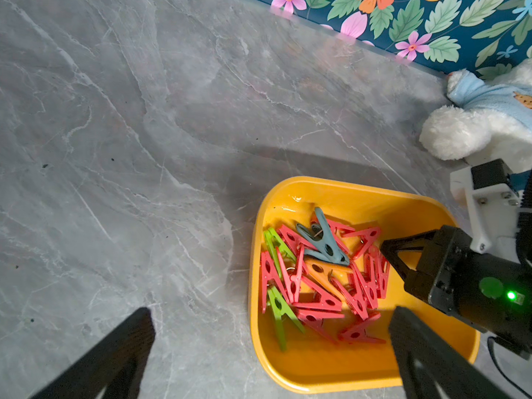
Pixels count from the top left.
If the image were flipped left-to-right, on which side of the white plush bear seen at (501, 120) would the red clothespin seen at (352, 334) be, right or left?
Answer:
right
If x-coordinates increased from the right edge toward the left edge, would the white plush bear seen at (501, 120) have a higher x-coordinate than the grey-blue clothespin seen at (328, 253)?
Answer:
no
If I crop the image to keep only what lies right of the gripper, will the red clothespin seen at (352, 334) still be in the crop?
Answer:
yes
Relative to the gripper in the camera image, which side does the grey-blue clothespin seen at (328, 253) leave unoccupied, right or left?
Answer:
left
